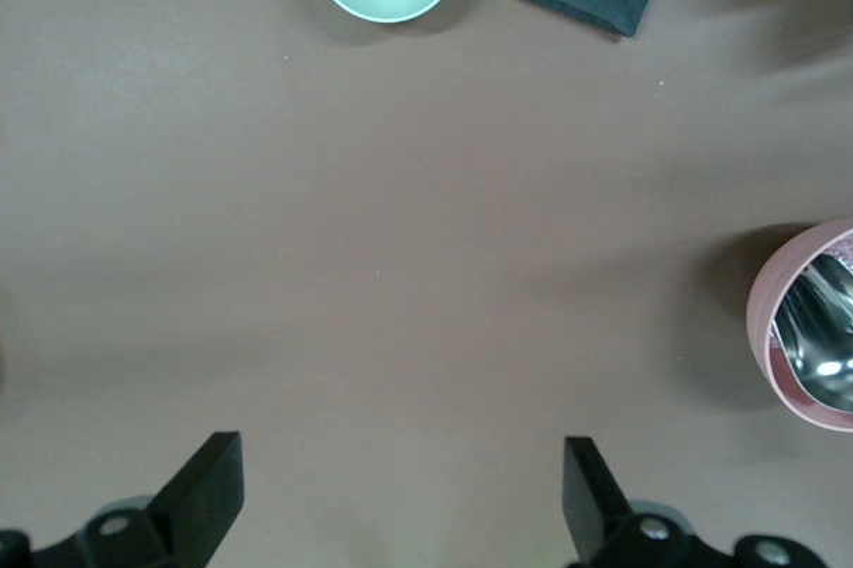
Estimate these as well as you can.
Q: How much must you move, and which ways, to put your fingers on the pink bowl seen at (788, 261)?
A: right by 12.3 inches; up by 0.6 inches; forward by 12.1 inches
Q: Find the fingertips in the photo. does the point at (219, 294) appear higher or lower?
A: higher
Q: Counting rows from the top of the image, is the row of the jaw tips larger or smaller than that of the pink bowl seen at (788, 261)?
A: larger
